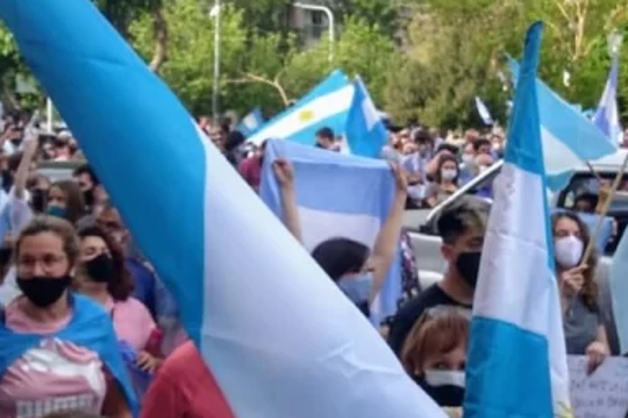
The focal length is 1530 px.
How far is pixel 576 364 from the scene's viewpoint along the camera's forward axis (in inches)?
190

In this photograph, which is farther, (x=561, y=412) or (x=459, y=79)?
(x=459, y=79)

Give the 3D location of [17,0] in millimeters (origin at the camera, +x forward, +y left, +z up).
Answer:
(2154, 419, 294)

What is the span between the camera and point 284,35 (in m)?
56.0

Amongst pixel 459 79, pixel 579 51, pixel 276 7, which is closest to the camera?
pixel 579 51

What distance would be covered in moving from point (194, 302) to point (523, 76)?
1463mm

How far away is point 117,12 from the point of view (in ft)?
74.8

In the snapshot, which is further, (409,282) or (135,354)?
(409,282)

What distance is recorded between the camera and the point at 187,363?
4.07m

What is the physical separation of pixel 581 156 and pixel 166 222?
18.3ft

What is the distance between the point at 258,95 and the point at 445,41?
40.0 ft

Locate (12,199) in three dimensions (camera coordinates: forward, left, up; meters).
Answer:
(10.04, 1.99, 0.07)

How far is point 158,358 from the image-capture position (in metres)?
5.76

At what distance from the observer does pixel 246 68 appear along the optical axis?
1839 inches

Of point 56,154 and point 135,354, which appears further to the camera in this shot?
point 56,154

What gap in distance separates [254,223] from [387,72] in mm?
37241

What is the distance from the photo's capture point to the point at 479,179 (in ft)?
32.5

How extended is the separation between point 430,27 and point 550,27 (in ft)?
27.1

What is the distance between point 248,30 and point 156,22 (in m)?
27.6

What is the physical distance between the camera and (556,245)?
7.18m

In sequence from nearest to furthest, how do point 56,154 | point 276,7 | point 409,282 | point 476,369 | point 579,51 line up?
point 476,369, point 409,282, point 56,154, point 579,51, point 276,7

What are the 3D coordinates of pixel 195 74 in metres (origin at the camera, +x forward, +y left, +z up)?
(45.26, 3.49, 3.98)

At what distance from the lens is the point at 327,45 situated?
49.6 m
